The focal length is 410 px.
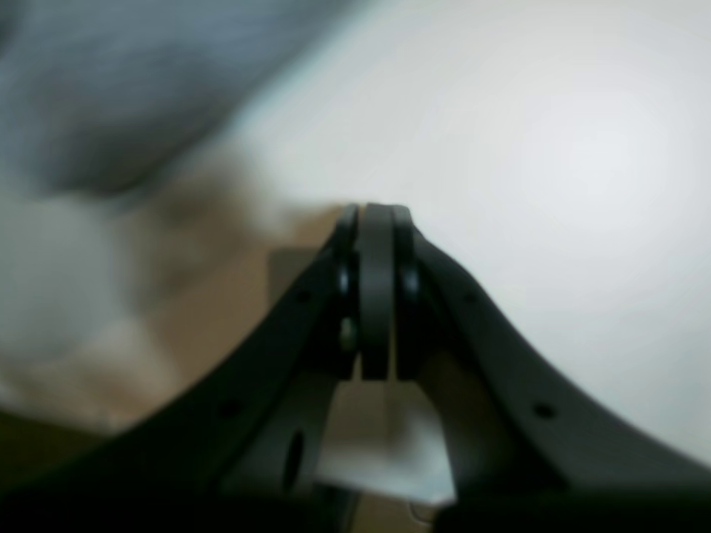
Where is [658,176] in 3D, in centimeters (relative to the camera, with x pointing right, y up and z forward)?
(7.3, 2.2, 9.2)

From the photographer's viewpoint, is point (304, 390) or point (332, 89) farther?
point (332, 89)

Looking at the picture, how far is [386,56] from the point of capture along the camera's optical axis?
10.2 cm

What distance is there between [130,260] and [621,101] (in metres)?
0.141

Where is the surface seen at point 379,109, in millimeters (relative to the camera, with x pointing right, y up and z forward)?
(6, 41, 105)

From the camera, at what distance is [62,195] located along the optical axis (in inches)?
5.05

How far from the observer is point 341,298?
90mm

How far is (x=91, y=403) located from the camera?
0.145 m

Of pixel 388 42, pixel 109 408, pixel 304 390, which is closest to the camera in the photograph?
pixel 304 390

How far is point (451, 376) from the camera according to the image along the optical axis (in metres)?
0.074

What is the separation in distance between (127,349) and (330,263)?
0.086 meters

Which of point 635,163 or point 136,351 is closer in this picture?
point 635,163

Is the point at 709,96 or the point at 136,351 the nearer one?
the point at 709,96

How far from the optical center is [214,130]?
0.377ft

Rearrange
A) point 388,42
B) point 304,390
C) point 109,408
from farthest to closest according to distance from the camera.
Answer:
point 109,408 → point 388,42 → point 304,390

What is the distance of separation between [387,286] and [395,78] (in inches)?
2.14

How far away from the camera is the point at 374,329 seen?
0.087m

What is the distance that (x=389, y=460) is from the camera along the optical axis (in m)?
0.128

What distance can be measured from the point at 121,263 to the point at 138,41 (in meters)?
0.063

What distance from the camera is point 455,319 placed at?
0.074m

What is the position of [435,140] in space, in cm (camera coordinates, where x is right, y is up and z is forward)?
(2.1, 3.3, 10.4)

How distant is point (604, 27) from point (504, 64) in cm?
2.4

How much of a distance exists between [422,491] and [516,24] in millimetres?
136
